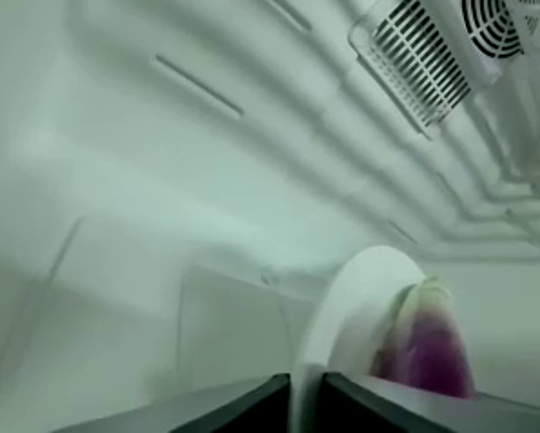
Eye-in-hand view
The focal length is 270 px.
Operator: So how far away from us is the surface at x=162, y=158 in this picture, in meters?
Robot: About 0.16 m
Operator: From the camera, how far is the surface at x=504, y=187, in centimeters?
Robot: About 22 cm
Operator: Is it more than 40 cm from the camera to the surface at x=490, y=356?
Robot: No
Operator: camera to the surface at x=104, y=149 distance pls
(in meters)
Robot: About 0.15 m
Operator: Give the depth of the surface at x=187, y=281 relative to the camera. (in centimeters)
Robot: About 15 cm
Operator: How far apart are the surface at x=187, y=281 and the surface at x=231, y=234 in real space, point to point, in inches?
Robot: About 2 in
